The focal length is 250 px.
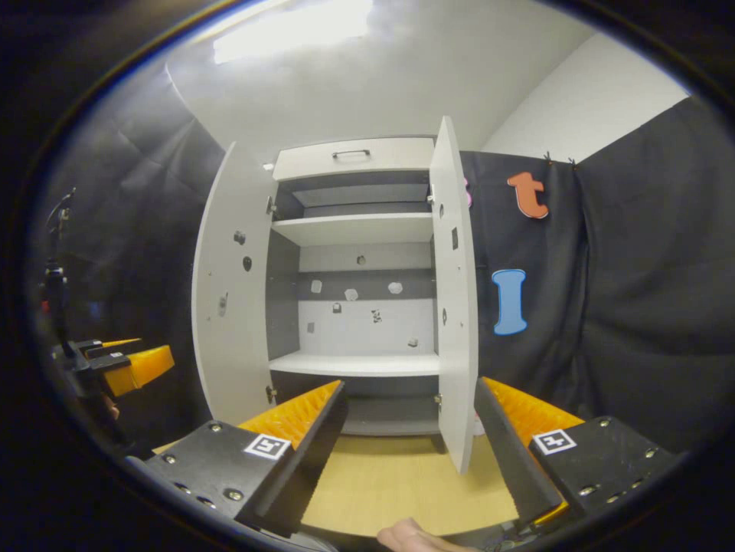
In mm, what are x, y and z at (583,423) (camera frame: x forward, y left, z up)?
(53, -86, -71)

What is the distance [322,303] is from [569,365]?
111.7cm

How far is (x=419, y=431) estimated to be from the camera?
550 millimetres

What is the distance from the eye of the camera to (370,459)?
0.51 m

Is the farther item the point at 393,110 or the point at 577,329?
the point at 393,110

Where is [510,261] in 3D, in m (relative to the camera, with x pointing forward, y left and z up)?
(0.863, -0.569, 0.069)

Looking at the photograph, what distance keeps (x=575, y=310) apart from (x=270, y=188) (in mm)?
1263

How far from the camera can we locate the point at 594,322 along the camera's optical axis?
700 mm

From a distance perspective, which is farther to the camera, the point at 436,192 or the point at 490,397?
the point at 436,192

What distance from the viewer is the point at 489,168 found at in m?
0.93

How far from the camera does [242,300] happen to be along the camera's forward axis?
518 millimetres

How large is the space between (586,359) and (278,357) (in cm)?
124.9

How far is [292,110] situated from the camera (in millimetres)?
1612

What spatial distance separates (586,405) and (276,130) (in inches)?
125.37

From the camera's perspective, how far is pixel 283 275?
77.6 centimetres

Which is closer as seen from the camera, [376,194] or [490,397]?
[490,397]

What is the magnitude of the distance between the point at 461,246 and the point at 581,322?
0.94 metres

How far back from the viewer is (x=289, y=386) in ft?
2.26

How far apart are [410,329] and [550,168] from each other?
1.13m

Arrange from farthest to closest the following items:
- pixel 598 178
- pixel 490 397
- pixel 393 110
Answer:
1. pixel 393 110
2. pixel 598 178
3. pixel 490 397

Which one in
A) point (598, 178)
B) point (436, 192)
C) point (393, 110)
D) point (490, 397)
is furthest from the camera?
point (393, 110)

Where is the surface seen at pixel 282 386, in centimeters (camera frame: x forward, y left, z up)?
(64.9, 27.2, -37.3)

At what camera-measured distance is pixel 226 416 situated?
0.36 m
